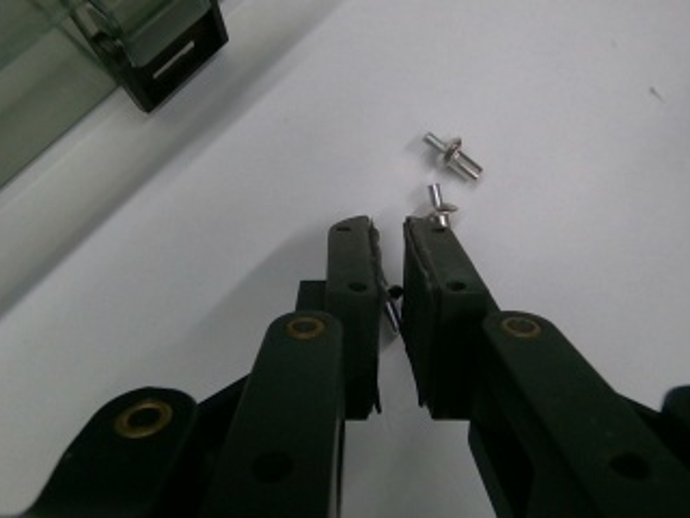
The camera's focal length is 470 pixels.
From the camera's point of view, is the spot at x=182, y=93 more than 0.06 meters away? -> yes
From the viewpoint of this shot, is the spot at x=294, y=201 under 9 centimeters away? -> no
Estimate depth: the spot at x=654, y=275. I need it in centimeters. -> 12.5 centimeters
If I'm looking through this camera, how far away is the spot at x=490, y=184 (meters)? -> 0.122 meters
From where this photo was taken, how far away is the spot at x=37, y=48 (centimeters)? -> 10.6 centimeters
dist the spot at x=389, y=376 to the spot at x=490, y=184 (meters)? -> 0.056 meters
